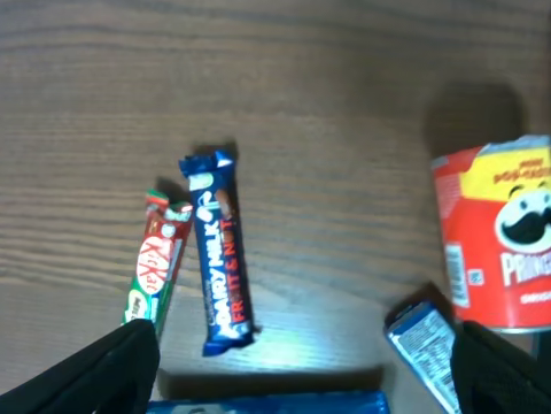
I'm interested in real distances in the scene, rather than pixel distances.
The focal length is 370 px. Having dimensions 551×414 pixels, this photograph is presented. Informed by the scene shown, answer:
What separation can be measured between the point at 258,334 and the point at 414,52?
0.239m

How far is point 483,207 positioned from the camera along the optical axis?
199 mm

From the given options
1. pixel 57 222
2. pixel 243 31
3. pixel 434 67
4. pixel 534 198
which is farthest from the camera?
pixel 57 222

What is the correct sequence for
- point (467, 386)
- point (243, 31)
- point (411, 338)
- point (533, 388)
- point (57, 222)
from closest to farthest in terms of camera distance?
point (533, 388), point (467, 386), point (411, 338), point (243, 31), point (57, 222)

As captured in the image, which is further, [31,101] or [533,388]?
[31,101]

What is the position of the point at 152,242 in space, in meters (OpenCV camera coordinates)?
(-0.090, 0.026, 0.281)

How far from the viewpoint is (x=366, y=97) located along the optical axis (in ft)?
0.889

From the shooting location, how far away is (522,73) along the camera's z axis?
0.250m

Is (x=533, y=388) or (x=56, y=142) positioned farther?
(x=56, y=142)

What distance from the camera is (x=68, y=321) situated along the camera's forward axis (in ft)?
1.034

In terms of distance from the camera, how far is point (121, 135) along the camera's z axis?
0.308m

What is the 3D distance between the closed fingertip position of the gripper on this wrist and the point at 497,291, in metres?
0.154

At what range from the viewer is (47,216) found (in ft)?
1.049

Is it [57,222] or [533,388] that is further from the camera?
[57,222]

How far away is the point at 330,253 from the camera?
27.4 cm

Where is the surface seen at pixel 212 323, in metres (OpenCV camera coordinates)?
(-0.045, 0.085, 0.273)

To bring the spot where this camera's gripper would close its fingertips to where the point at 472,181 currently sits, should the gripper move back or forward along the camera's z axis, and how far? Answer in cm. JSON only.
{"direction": "forward", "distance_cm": 10.5}

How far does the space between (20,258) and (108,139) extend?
12.6 centimetres

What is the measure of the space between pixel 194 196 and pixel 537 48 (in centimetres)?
26.6

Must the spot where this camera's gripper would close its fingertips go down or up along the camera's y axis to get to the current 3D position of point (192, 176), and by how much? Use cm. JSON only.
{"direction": "up", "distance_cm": 5.6}

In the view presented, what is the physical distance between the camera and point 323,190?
276mm

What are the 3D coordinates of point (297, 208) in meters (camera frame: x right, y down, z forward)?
(0.017, 0.001, 0.280)

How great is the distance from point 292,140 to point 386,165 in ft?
0.237

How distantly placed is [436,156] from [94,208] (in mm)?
269

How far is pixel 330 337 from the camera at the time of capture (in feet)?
0.899

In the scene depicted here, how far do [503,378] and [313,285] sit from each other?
0.210 metres

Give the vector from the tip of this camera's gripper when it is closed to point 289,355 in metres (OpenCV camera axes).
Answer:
(0.005, 0.078, 0.185)
